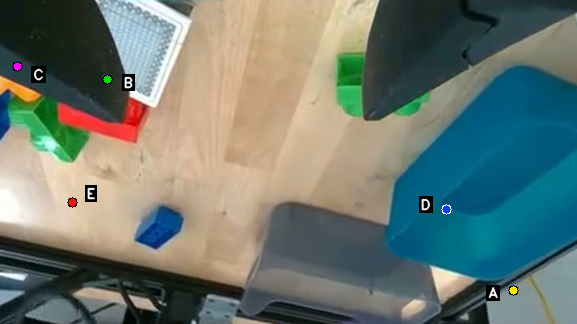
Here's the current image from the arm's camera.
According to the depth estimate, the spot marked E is 50.2 centimeters from the camera.
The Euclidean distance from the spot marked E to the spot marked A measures 243.2 centimeters.
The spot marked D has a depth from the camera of 42.6 centimeters.
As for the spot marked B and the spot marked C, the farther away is the spot marked B.
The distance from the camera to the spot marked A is 231.2 centimeters.
